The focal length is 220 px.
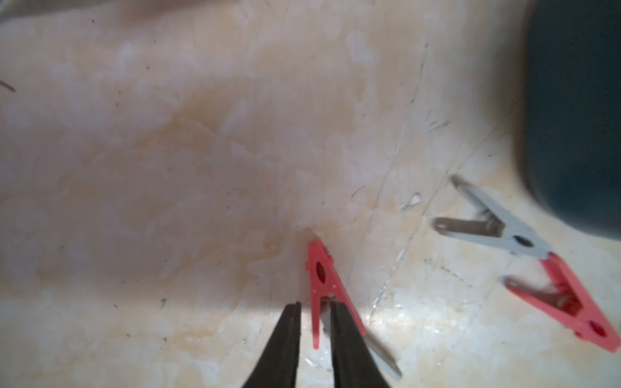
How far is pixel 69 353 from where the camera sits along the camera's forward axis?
13.7 cm

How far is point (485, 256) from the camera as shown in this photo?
13.0 centimetres

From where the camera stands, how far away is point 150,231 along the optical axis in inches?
5.42

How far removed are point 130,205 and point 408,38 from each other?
0.201 meters

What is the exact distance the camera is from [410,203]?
132 millimetres

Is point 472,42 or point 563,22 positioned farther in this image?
point 472,42

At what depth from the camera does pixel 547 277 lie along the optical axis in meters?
0.128

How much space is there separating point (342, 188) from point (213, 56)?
0.113 m

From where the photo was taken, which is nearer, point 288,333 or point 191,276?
point 288,333

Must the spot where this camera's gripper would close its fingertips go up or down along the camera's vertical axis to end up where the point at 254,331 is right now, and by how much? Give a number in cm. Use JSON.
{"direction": "down", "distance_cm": 3.0}

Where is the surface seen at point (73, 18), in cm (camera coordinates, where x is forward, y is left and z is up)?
(14.3, 15.8, 10.7)

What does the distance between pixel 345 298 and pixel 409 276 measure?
0.133 feet

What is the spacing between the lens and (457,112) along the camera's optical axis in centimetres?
13.3

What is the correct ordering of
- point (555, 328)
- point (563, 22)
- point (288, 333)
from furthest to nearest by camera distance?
point (555, 328), point (563, 22), point (288, 333)

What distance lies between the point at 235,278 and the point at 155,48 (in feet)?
0.482

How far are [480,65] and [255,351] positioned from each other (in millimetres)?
214

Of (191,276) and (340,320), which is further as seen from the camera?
(191,276)

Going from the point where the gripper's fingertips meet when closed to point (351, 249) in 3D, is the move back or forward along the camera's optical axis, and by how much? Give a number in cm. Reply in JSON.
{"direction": "forward", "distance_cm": 3.8}

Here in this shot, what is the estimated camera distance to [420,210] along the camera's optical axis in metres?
0.132

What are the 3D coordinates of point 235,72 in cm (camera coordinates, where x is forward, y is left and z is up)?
(13.8, 4.9, 7.1)

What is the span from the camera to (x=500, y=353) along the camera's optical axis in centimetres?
12.8

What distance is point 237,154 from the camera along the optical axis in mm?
137

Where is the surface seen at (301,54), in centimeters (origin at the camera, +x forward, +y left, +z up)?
(13.7, 0.7, 8.1)

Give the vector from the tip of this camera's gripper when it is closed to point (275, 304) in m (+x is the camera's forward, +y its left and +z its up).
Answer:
(0.038, 0.023, -0.014)

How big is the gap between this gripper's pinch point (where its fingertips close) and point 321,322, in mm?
40

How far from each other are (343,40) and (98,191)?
0.180 metres

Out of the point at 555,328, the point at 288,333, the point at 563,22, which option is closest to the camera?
the point at 288,333
